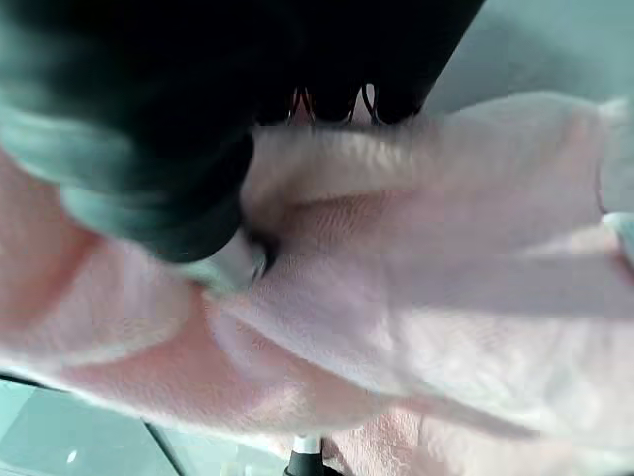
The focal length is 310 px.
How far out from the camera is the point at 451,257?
134 millimetres

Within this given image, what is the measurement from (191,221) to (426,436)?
0.576 feet

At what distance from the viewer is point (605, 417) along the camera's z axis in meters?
0.13

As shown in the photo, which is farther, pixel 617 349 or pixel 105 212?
pixel 617 349

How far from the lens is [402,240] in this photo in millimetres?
127

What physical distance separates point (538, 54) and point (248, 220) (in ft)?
0.60

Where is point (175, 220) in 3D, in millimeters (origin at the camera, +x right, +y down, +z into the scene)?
(-36, -4, 80)

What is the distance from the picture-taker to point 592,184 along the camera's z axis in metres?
0.15

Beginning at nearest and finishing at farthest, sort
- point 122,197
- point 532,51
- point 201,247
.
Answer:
point 122,197
point 201,247
point 532,51

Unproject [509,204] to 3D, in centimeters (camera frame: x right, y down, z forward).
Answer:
(8.4, -1.5, 14.7)

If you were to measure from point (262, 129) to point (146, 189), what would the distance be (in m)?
0.05

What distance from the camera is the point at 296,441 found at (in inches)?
5.89

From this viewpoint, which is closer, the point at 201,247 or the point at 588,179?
the point at 201,247

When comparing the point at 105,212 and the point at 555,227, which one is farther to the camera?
the point at 555,227

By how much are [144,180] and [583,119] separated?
18.0 centimetres

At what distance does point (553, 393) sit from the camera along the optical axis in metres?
0.13

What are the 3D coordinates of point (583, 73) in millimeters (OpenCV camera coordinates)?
(133, -82, 169)

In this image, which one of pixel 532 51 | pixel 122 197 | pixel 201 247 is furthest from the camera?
pixel 532 51

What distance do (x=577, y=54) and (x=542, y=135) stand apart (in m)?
0.06

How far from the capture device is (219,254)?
10.0 centimetres

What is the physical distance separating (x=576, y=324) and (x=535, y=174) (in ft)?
0.21

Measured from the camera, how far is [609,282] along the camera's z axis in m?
0.14

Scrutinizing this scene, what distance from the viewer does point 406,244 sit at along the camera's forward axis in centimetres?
12.8
